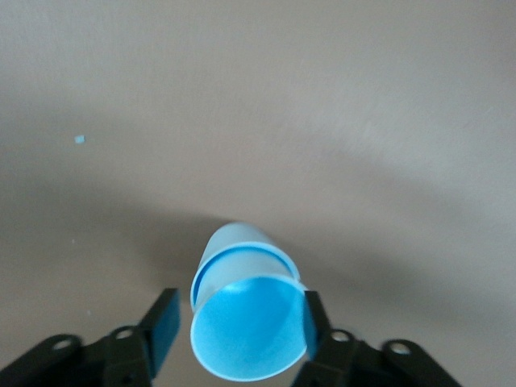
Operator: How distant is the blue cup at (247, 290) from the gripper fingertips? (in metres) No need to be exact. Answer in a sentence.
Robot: The gap between the jaw tips and the blue cup at (247, 290) is about 0.08 metres.
